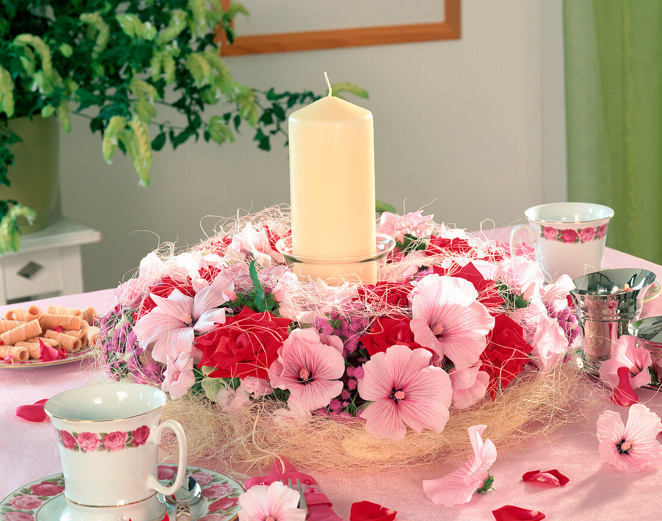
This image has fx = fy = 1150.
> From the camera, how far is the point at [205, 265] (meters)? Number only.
1.004
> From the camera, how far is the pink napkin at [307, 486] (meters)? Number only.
0.828
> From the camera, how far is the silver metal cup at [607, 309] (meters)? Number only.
0.986
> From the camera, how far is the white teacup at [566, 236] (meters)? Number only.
1.135
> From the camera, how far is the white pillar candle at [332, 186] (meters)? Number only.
0.927
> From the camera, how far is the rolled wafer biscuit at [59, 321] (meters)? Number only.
1.109
